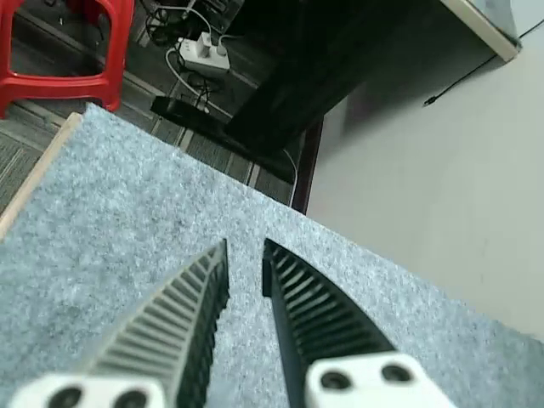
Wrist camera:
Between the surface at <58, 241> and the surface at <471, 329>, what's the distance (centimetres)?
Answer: Around 43.0 centimetres, point to point.
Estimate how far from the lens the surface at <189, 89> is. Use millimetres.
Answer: Its depth is about 1343 millimetres.
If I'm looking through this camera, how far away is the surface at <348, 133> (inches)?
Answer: The depth is 52.6 inches.
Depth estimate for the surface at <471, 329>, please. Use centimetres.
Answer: It's 44.0 centimetres away.
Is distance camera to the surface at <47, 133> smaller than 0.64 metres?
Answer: No.
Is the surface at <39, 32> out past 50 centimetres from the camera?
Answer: Yes.
